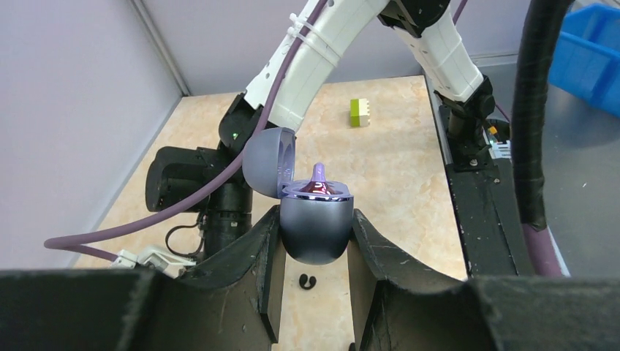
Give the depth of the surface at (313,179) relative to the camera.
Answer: 4.6 in.
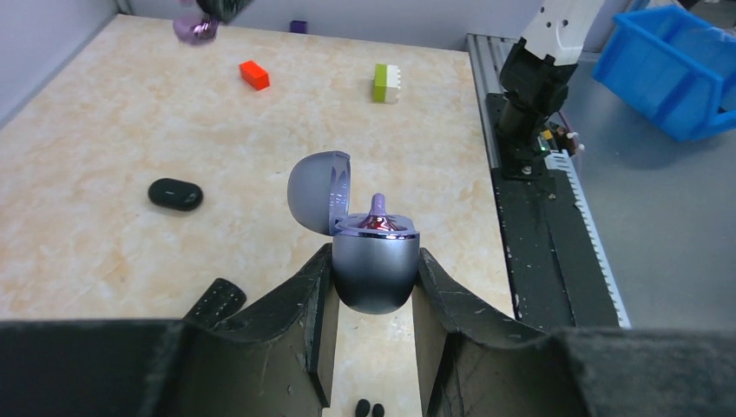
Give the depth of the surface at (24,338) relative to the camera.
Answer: 1.3 in.
